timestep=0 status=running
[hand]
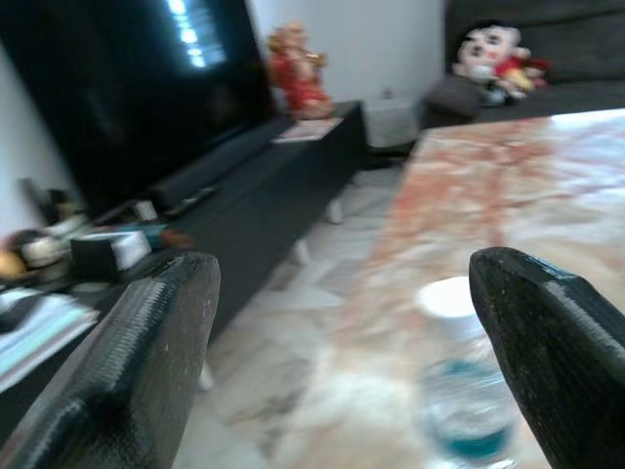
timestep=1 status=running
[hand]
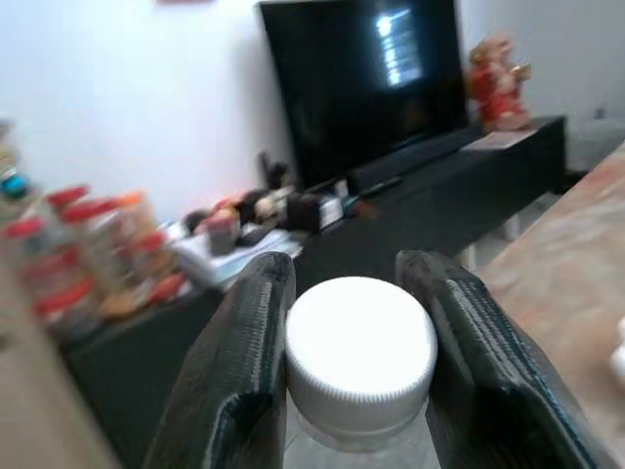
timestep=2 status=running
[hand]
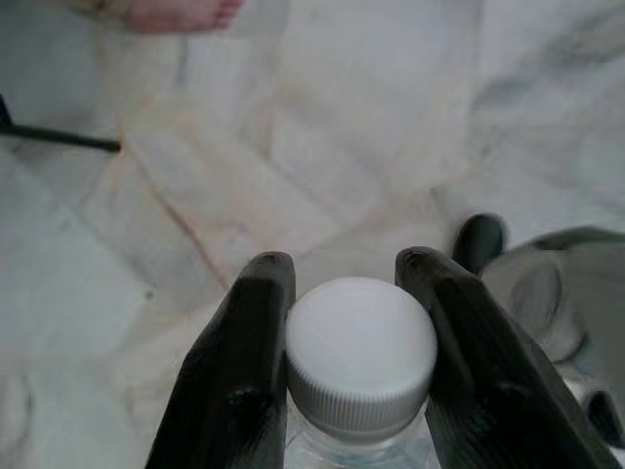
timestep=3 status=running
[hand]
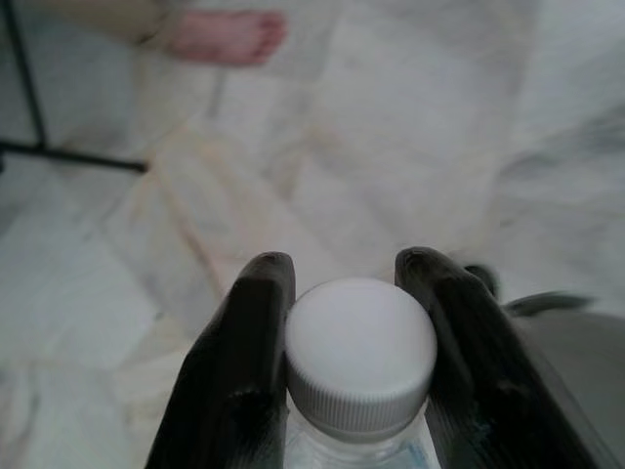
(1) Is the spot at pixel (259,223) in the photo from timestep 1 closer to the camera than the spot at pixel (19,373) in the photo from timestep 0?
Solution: no
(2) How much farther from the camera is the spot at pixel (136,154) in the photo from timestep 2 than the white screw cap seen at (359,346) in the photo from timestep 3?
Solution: 0.730 meters
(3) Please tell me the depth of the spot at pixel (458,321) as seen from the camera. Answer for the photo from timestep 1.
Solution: roughly 0.067 meters
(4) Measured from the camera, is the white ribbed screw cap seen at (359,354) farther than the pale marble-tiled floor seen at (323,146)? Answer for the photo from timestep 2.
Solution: no
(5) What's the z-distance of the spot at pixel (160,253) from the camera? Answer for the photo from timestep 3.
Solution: roughly 0.802 meters
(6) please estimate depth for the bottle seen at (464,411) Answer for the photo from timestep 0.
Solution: roughly 0.205 meters
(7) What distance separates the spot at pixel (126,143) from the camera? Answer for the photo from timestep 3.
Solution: roughly 0.837 meters
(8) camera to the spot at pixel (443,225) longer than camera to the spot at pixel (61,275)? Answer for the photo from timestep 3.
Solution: no
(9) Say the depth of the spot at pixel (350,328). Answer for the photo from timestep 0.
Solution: roughly 0.387 meters
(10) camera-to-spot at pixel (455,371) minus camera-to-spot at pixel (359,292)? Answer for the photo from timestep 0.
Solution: roughly -0.234 meters
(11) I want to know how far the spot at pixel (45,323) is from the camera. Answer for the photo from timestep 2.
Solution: roughly 0.833 meters
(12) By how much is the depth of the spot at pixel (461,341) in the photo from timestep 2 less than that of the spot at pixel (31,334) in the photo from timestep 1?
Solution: 0.664 meters
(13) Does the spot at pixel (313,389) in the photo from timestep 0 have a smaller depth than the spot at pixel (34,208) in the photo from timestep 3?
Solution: yes
